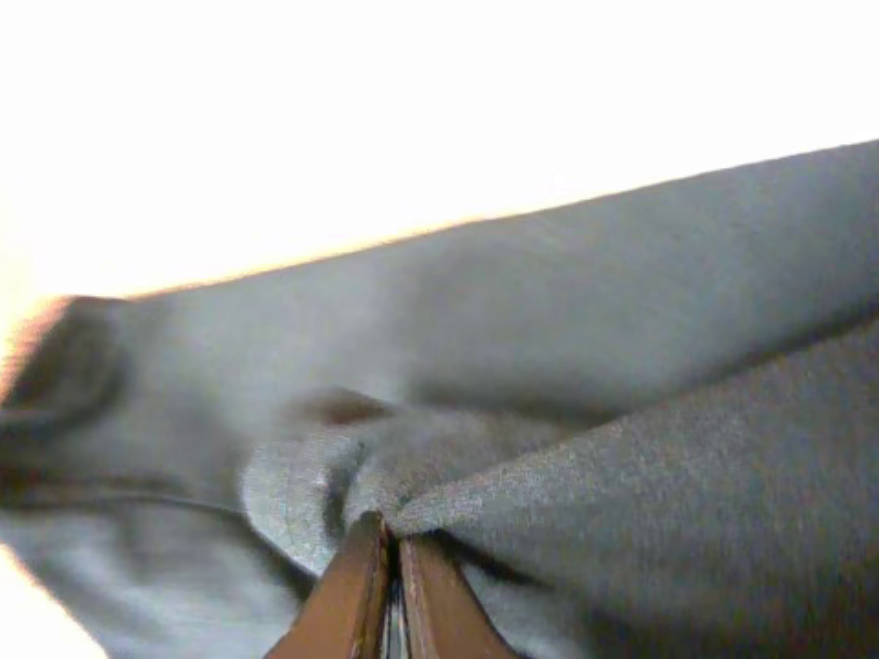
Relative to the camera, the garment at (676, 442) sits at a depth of 5 inches.
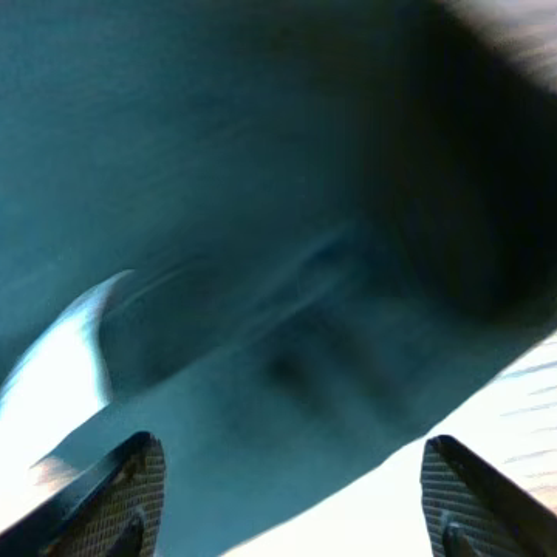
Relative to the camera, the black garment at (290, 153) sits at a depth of 5 inches.
